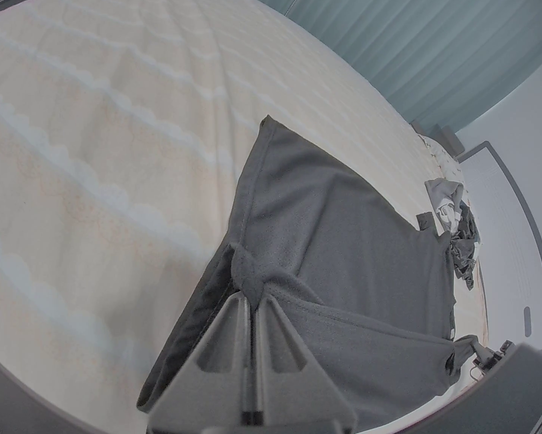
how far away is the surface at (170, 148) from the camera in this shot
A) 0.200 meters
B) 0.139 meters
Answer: B) 0.139 meters
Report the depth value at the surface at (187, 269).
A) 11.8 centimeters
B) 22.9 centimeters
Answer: A) 11.8 centimeters
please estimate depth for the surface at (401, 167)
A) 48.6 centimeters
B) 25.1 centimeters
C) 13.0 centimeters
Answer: A) 48.6 centimeters
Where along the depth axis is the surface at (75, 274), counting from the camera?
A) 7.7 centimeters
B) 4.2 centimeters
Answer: A) 7.7 centimeters
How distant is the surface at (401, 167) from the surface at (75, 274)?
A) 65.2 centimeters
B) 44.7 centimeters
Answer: A) 65.2 centimeters
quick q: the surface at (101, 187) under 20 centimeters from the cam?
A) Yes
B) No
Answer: A) Yes
